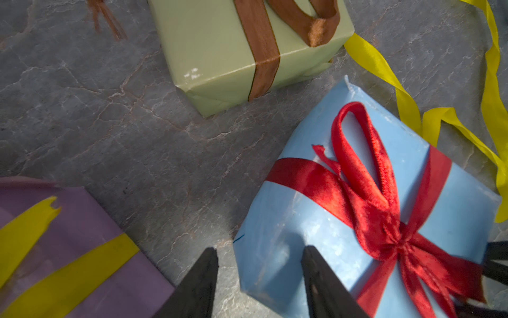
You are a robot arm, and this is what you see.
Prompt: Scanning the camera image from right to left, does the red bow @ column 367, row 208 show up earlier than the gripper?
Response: yes

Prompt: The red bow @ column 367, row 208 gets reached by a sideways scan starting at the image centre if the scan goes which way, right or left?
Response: right

